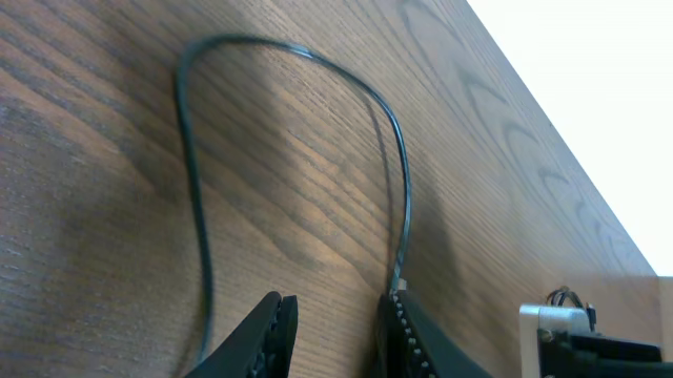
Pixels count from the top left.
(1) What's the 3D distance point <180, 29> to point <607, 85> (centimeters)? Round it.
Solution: 52 centimeters.
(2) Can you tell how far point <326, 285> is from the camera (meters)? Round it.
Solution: 0.21 meters.
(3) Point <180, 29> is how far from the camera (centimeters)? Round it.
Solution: 18 centimeters.
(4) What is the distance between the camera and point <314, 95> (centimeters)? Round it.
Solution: 23 centimeters.
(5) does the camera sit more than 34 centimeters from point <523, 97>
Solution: Yes.
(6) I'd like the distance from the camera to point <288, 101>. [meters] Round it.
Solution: 0.21 meters.
